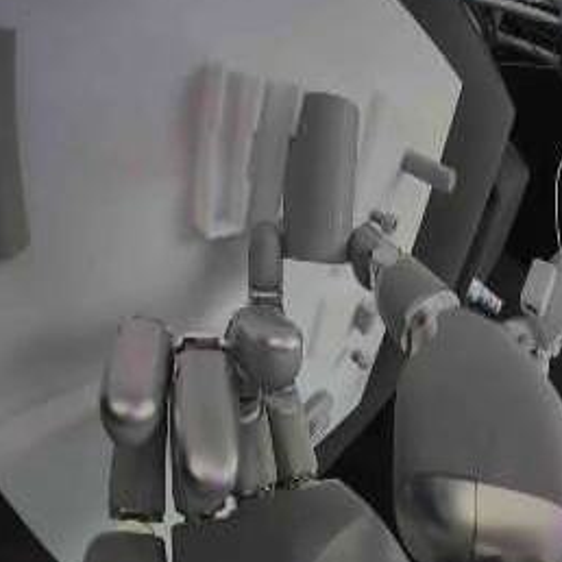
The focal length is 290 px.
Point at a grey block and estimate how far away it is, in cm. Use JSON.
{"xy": [321, 175], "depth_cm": 11.9}
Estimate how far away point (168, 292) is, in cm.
12.4
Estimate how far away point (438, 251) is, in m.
0.444
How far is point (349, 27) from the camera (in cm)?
12.9
